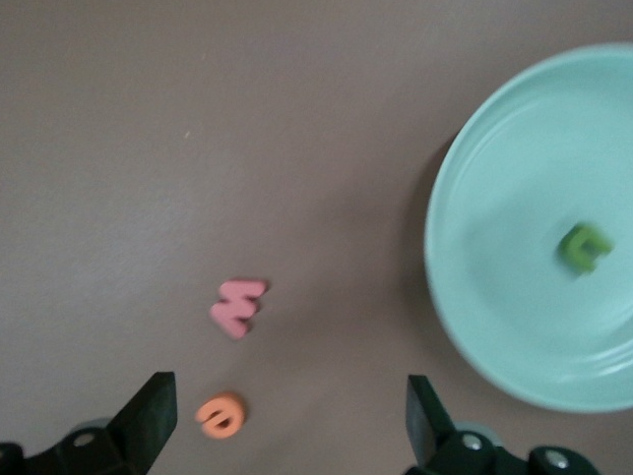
Taking depth into account, the surface at x=97, y=354 and the surface at x=557, y=454 are 9.5 inches apart.
A string stretched from the surface at x=293, y=197 to the surface at x=138, y=306 would measure 4.5 inches.
As the crow flies, the surface at x=168, y=461 to the surface at x=80, y=325 is 3.9 inches.
Measured from the camera, the farther of the surface at x=80, y=325 and the surface at x=557, y=454 is the surface at x=80, y=325.
